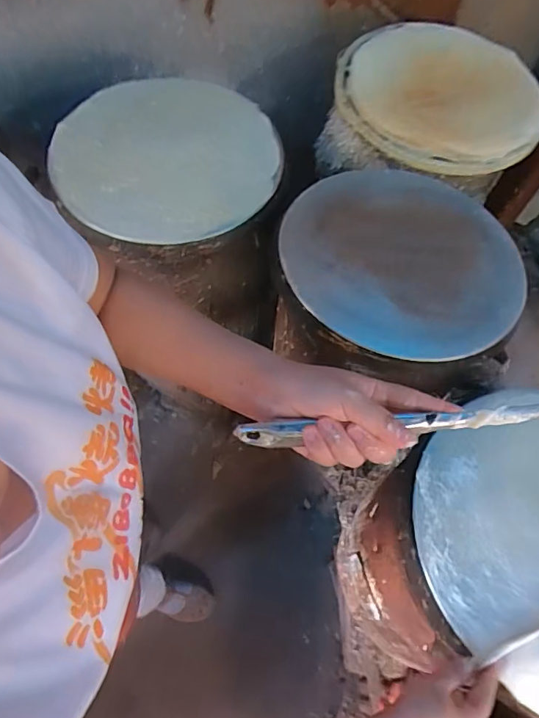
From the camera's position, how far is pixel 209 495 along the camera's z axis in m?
1.402

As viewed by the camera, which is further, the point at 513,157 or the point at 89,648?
the point at 513,157

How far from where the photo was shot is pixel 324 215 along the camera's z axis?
738mm

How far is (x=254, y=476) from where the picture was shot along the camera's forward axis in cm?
141.1

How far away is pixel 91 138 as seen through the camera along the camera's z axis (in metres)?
0.821

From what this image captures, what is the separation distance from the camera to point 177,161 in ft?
2.624

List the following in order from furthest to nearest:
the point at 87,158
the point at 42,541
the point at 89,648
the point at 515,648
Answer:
1. the point at 87,158
2. the point at 515,648
3. the point at 89,648
4. the point at 42,541

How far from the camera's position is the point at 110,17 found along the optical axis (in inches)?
43.75

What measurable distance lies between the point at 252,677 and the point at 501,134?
4.383ft

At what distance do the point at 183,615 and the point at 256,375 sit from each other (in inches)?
42.82

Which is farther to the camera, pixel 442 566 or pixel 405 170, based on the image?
pixel 405 170

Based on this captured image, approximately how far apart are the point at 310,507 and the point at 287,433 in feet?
3.626

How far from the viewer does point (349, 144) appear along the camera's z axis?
2.998ft

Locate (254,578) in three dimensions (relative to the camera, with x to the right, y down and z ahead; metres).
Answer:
(-0.043, 0.624, 1.297)

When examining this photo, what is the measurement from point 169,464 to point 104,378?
1165 millimetres

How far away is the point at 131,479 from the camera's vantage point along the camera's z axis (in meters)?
0.366

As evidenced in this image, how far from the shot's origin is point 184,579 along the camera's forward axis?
1.262 meters

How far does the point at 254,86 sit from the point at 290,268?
827 mm

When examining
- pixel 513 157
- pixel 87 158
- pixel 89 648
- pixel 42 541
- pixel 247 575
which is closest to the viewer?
pixel 42 541

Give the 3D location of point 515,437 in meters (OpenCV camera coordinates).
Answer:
(0.315, 0.102, 0.591)

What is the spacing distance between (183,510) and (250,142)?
103.3cm

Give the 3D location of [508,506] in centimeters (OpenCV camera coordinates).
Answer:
(29.1, 17.9, 55.9)

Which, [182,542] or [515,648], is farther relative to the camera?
[182,542]
